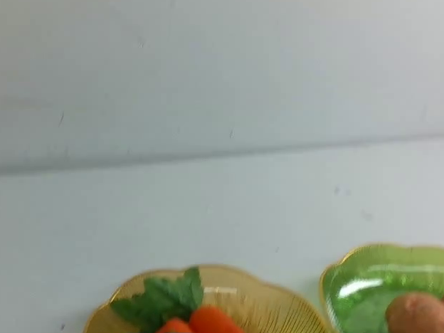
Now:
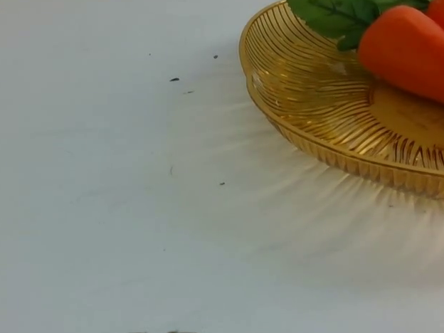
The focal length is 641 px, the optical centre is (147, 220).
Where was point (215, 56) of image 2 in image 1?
[62, 326]
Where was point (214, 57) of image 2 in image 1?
[62, 328]
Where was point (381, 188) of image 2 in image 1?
out of view
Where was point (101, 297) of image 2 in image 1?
out of view
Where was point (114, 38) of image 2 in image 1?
out of view
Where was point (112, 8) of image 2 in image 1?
out of view
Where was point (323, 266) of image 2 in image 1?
out of view
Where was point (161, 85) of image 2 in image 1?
out of view
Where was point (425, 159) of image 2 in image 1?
out of view
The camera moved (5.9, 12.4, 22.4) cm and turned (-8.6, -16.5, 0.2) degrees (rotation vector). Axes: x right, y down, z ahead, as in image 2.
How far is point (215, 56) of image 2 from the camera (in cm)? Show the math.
Same point in image 1: (62, 326)
Lens distortion: small
With the camera's turn undone = (62, 326) rotated by (8.6, 16.5, -0.2) degrees = (248, 228)
Disparity in y = 228 − 56 = 172 px
Pixels from centre = 228 − 220 = 8 px
Depth = (focal length × move down − pixels from centre × move ahead) ÷ disparity = (641 × 12.4 − 8 × 22.4) ÷ 172 = (7948.4 − 179.2) ÷ 172 = 7769.2 ÷ 172 = 45.2 cm
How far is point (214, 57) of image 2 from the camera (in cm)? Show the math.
Same point in image 1: (62, 328)
Lens distortion: small
With the camera's turn undone = (62, 328) rotated by (8.6, 16.5, -0.2) degrees = (248, 230)
Disparity in y = 230 − 57 = 173 px
Pixels from centre = 230 − 220 = 10 px
Depth = (focal length × move down − pixels from centre × move ahead) ÷ disparity = (641 × 12.4 − 10 × 22.4) ÷ 173 = (7948.4 − 224) ÷ 173 = 7724.4 ÷ 173 = 44.6 cm
